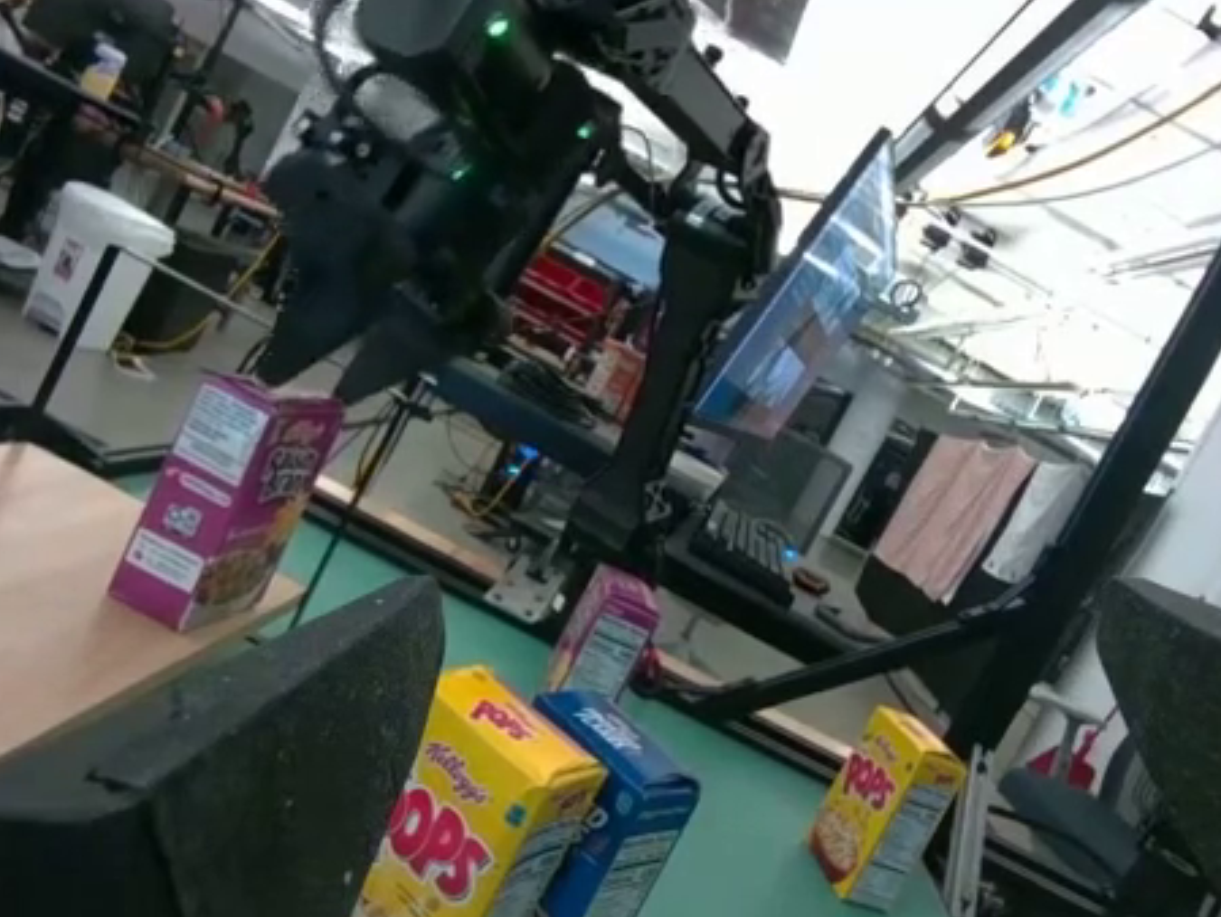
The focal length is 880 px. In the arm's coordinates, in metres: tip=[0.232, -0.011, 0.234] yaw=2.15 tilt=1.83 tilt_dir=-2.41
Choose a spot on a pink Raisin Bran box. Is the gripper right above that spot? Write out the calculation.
Pink Raisin Bran box: at (250, 449)
Going straight down, the gripper lands: below the picture
Offset right in the picture ~ -0.198 m
Offset up in the picture ~ 0.302 m
Picture right, in the arm's axes = (cos(yaw), sin(yaw)) = (cos(2.15), sin(2.15)) = (-0.547, 0.837)
Picture up, in the arm's axes = (-sin(yaw), cos(yaw)) = (-0.837, -0.547)
Move = offset right * picture right + offset up * picture up = -0.198 * (-0.547, 0.837) + 0.302 * (-0.837, -0.547) = (-0.144, -0.331) m
New position = tip + move = (0.232, -0.011) + (-0.144, -0.331) = (0.088, -0.342) m
Length of the move = sqrt((-0.144)**2 + (-0.331)**2) = 0.361 m
Lined up (within 0.02 m)? 0.361 >= 0.02, so no
